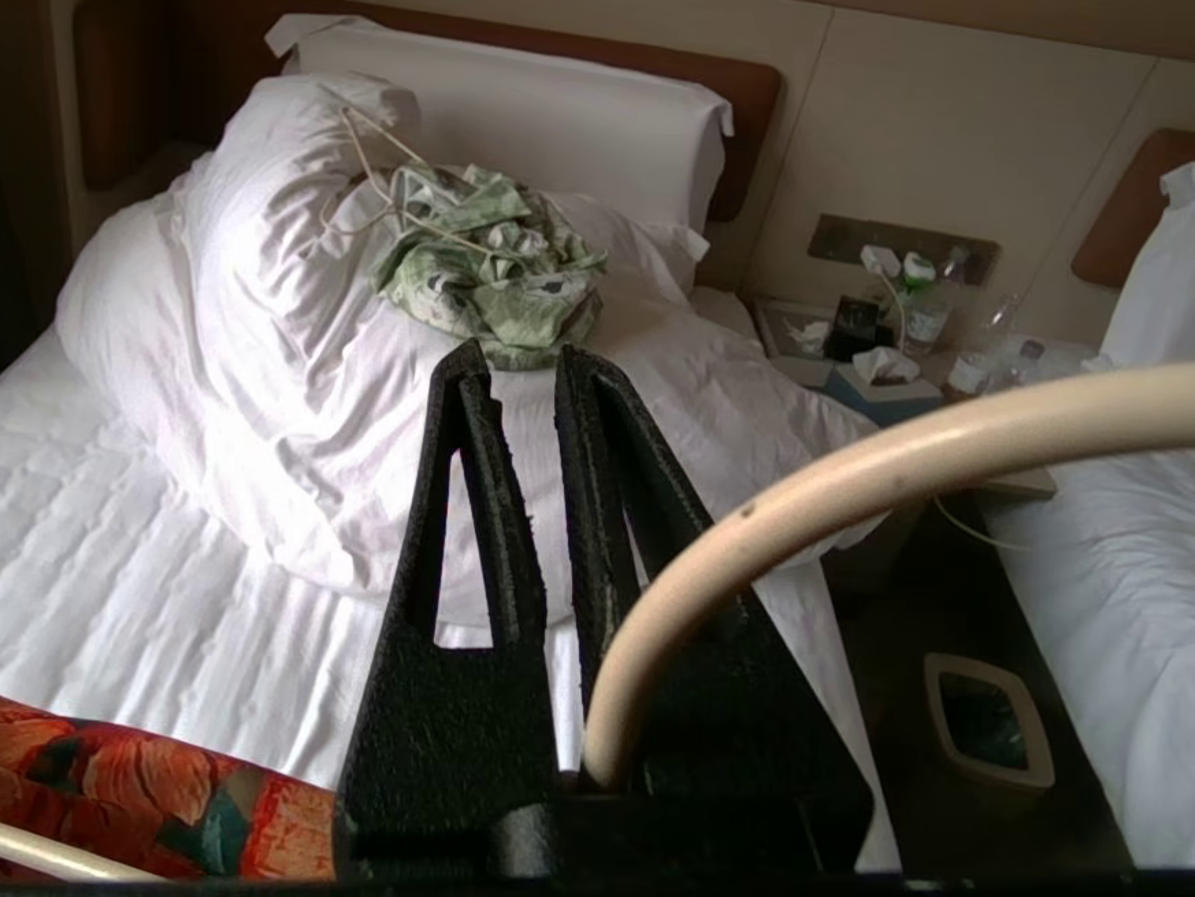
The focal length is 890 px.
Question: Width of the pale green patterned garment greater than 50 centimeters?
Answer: no

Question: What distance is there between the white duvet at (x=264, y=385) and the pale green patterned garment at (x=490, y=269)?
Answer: Approximately 29.3 centimeters.

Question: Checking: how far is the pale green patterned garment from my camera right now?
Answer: Roughly 97.3 centimeters from the viewpoint.

